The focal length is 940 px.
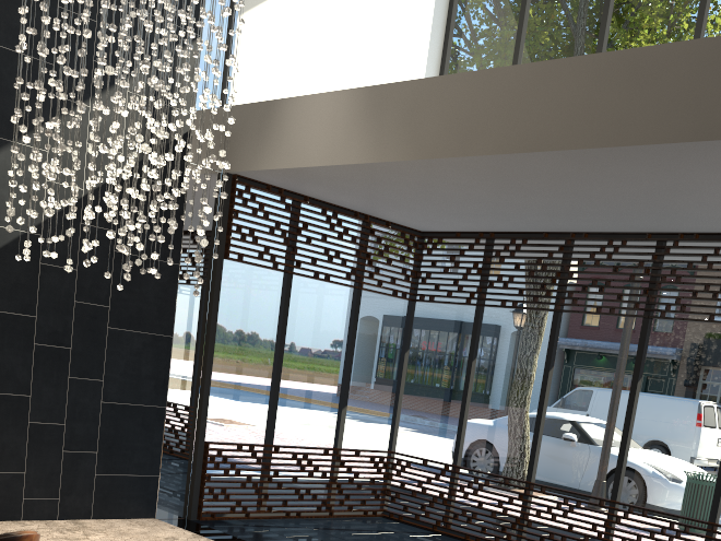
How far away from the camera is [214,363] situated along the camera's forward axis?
26.1ft

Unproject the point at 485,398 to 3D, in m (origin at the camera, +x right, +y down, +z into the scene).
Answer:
(1.14, 1.13, 8.63)

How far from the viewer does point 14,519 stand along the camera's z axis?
6747mm

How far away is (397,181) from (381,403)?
9.05ft

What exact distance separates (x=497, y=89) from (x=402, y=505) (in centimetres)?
442

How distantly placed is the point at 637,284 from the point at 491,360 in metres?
1.55

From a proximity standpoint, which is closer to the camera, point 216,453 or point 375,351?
point 216,453

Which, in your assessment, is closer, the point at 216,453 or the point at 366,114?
the point at 366,114

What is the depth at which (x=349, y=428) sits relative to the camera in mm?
8996

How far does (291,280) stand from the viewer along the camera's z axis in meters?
8.42

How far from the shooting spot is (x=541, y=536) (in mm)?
7810

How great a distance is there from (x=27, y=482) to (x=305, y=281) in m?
2.99

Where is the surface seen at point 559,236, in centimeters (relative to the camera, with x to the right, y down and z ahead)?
(170, -28, 836)

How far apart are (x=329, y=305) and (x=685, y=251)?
3.12m

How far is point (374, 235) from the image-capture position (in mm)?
9017

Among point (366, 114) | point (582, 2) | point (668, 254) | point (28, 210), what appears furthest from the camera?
point (582, 2)

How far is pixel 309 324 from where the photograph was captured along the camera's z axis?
8647 millimetres

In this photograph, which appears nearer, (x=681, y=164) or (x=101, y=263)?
(x=681, y=164)

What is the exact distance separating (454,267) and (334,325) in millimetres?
1250

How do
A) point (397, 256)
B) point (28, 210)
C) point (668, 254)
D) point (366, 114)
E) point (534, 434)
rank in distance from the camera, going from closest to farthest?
1. point (28, 210)
2. point (366, 114)
3. point (668, 254)
4. point (534, 434)
5. point (397, 256)

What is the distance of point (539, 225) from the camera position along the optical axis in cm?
816

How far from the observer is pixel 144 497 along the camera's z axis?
24.5ft

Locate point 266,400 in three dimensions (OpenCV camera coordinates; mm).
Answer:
(-833, 1111, 8315)
